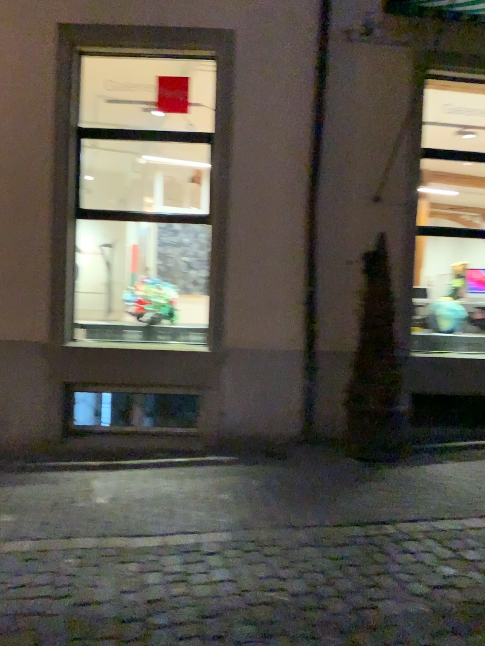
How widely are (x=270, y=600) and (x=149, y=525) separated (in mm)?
1305

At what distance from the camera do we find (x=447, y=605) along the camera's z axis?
2.66 meters

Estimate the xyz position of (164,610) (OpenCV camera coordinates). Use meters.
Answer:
(-0.38, 1.45, 2.64)

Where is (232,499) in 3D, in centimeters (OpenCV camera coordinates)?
(-7, 145, 422)

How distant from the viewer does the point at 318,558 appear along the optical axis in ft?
10.6

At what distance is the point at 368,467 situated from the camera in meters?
4.88

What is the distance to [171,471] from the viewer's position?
192 inches

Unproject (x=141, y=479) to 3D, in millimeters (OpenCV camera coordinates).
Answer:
(-878, 1437, 4711)

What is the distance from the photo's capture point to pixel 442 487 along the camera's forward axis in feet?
14.3

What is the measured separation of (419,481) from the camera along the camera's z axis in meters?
4.47

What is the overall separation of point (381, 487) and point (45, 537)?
259cm

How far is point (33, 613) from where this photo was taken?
265cm

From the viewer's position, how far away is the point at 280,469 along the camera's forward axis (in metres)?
4.87

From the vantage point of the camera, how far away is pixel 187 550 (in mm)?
3357
